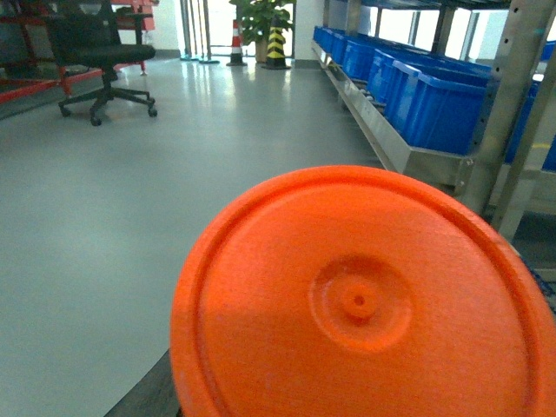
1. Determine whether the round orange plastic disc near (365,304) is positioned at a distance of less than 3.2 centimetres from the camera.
No
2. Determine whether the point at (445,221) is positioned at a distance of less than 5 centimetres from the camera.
No
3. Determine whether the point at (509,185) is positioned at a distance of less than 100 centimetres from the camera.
Yes
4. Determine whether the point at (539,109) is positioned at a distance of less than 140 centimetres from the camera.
Yes
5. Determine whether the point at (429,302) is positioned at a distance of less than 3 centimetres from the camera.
No
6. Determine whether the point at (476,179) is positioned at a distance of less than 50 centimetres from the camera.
No
